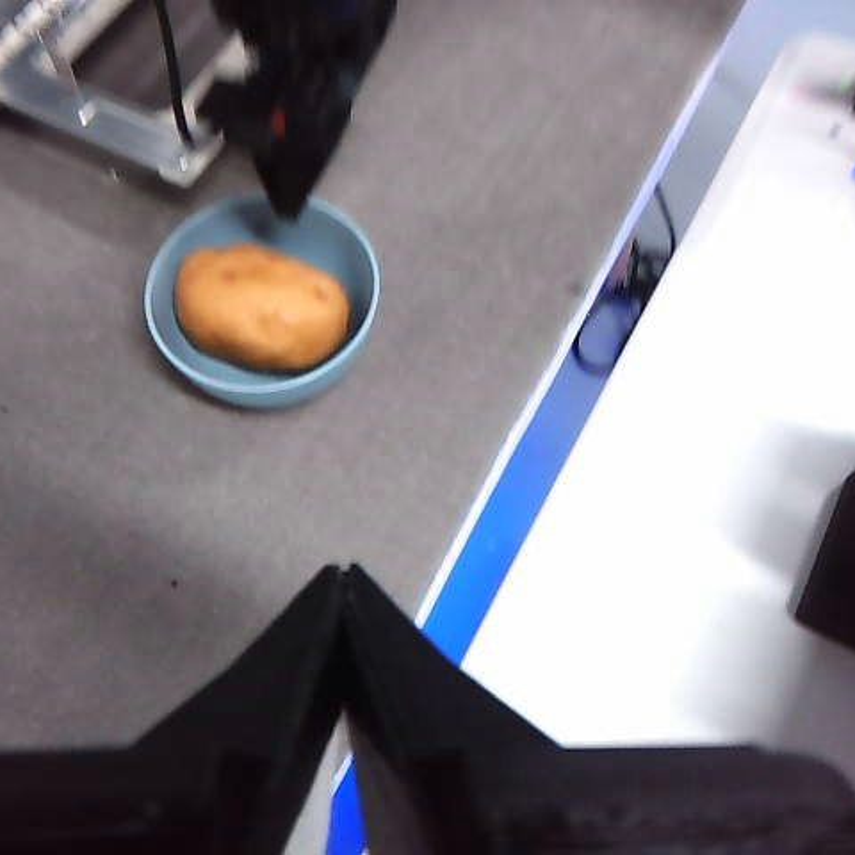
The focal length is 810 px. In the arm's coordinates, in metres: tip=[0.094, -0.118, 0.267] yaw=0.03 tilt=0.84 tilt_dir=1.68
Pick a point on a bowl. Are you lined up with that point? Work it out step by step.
Bowl: pixel (325, 239)
Spot straight below the gripper: (404, 775)
Offset right in the image ~ -0.029 m
Offset up in the image ~ 0.263 m
Image right, in the arm's axes = (cos(yaw), sin(yaw)) = (cos(0.03), sin(0.03)) = (1.000, 0.030)
Image up, in the arm's axes = (-sin(yaw), cos(yaw)) = (-0.030, 1.000)
Move = offset right * image right + offset up * image up = -0.029 * (1.000, 0.030) + 0.263 * (-0.030, 1.000) = (-0.037, 0.262) m
Goal = tip + move = (0.094, -0.118) + (-0.037, 0.262) = (0.057, 0.144) m
Length of the move = sqrt((-0.037)**2 + 0.262**2) = 0.265 m
Lined up (within 0.02 m)? 0.265 >= 0.02, so no
